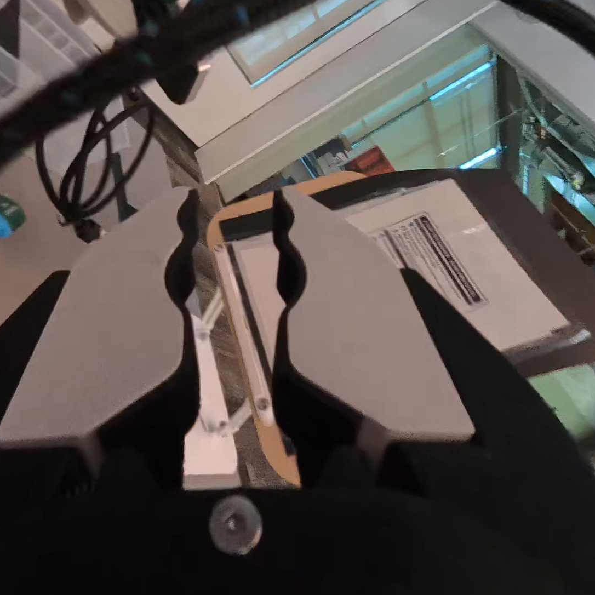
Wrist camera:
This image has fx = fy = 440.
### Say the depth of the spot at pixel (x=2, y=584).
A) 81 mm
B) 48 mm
B

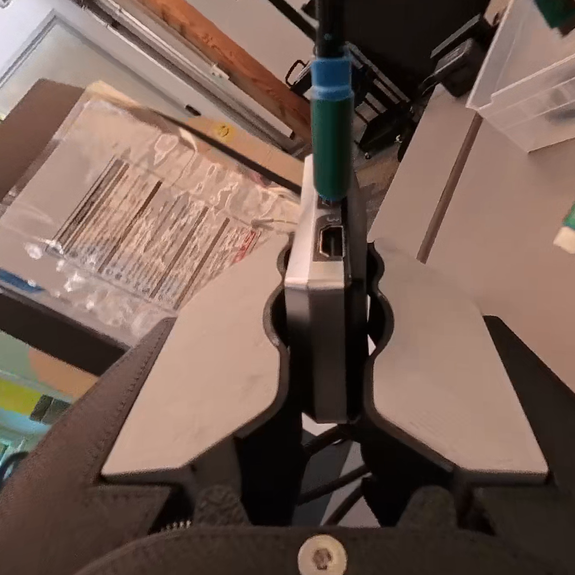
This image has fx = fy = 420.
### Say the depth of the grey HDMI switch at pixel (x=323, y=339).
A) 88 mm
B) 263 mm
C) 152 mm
A

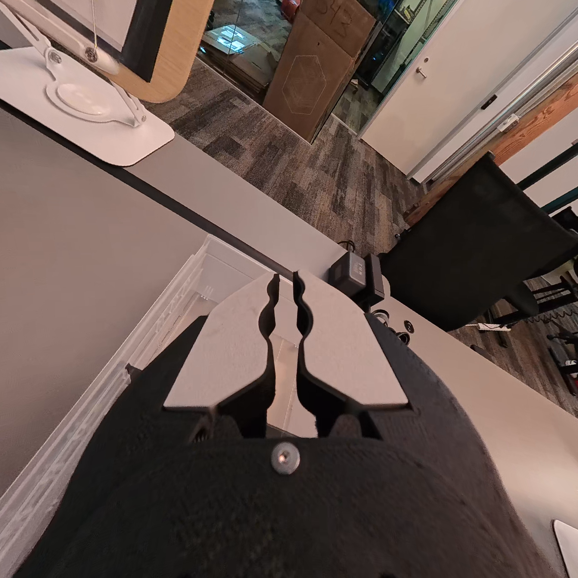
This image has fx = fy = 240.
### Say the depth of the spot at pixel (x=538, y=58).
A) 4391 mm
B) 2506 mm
B

